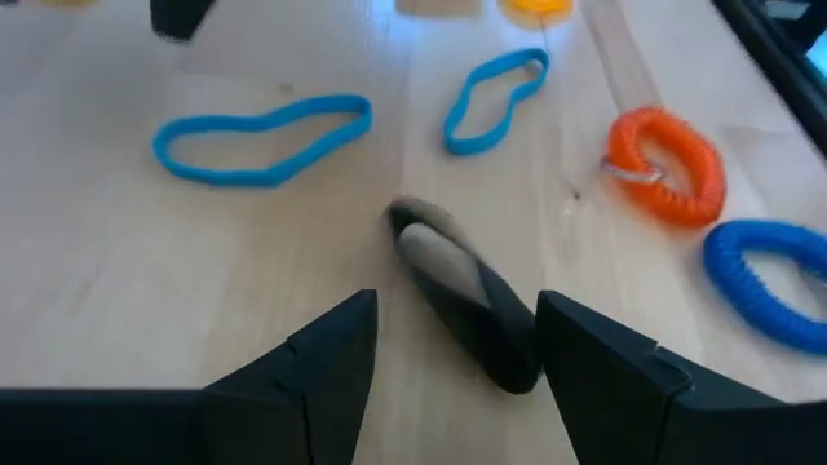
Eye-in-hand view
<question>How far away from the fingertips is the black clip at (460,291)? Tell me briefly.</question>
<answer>0.3 inches from the fingertips.</answer>
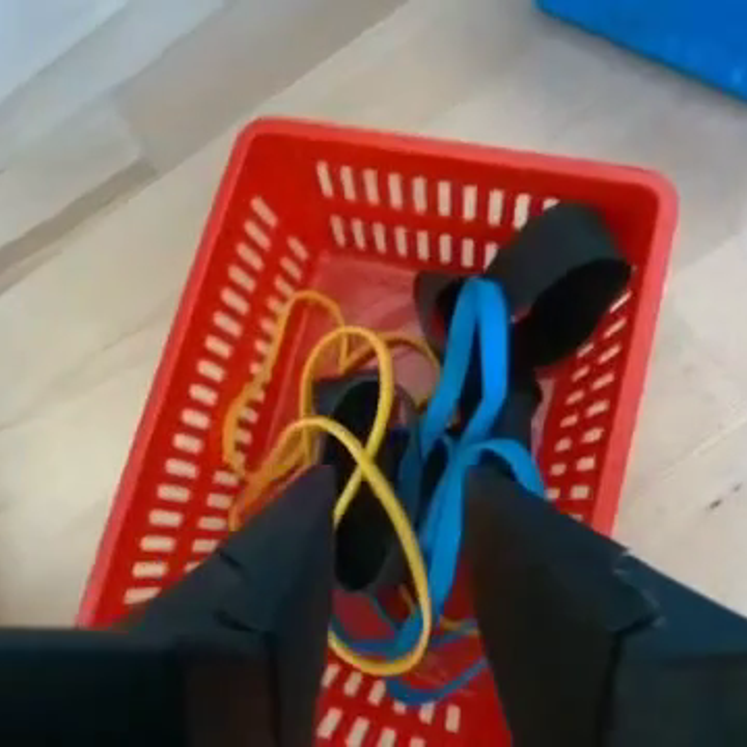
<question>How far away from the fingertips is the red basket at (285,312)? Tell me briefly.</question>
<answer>4.6 inches from the fingertips.</answer>
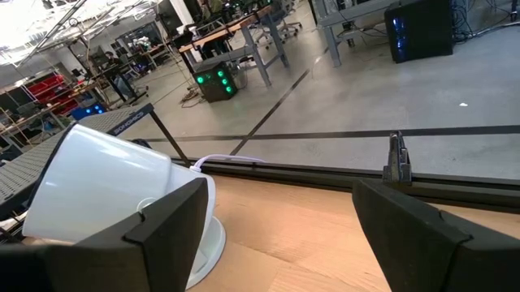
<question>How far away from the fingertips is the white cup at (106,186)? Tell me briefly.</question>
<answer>7.0 inches from the fingertips.</answer>
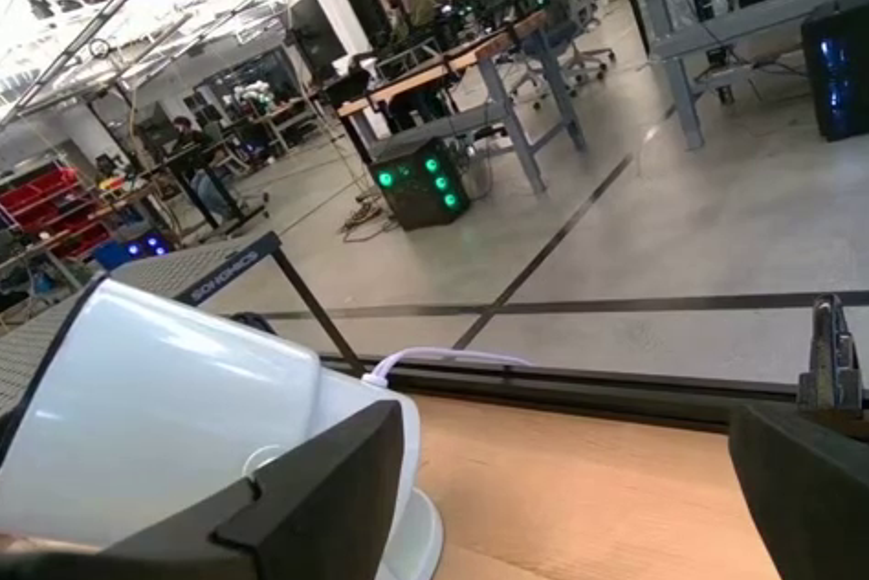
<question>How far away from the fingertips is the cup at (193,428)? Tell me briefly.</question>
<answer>6.9 inches from the fingertips.</answer>
